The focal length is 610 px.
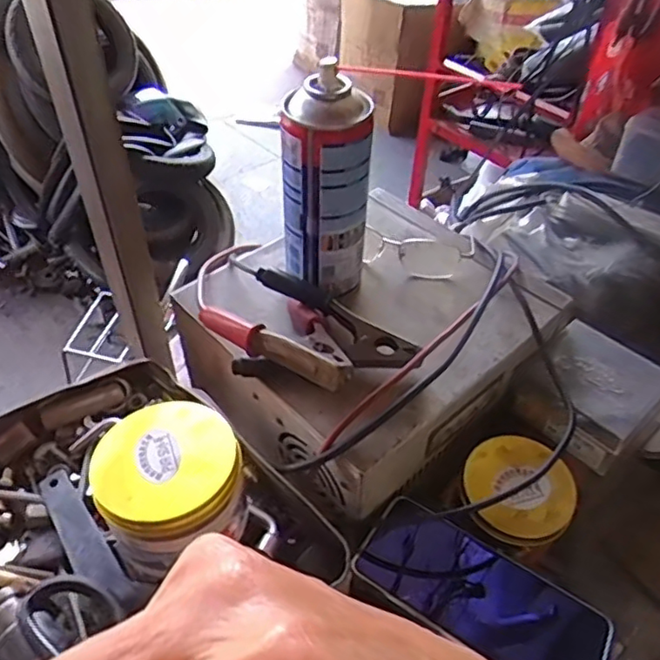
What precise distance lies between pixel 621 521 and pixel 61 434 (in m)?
0.475

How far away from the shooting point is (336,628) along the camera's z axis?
117 millimetres

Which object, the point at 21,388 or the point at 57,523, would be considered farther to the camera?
the point at 21,388

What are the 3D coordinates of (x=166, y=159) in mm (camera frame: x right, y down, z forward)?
(-506, -528, 1886)

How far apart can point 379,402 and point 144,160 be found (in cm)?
160.5

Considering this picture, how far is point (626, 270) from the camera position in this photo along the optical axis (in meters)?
0.597

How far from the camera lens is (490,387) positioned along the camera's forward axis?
0.477 metres

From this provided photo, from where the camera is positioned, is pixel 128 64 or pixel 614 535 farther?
pixel 128 64

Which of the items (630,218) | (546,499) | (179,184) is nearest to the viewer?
(546,499)

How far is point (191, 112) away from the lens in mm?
2036

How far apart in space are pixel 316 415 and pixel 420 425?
0.073 metres

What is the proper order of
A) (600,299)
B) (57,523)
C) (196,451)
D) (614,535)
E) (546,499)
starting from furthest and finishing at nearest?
(600,299) > (614,535) > (546,499) > (57,523) > (196,451)

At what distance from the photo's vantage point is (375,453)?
402mm

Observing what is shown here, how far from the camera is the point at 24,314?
192.7 centimetres

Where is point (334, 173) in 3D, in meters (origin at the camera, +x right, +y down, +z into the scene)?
(0.003, -0.107, 0.416)

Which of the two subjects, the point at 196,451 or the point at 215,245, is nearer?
the point at 196,451

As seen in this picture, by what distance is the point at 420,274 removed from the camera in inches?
20.95

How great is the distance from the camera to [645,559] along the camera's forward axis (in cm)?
52.4

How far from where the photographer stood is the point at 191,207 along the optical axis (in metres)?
1.999

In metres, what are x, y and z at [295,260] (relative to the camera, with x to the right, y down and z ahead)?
(-0.027, -0.055, 0.483)

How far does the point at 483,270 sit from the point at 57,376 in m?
1.543

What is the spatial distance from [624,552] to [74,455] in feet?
1.510

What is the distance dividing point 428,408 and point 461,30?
2.362 metres
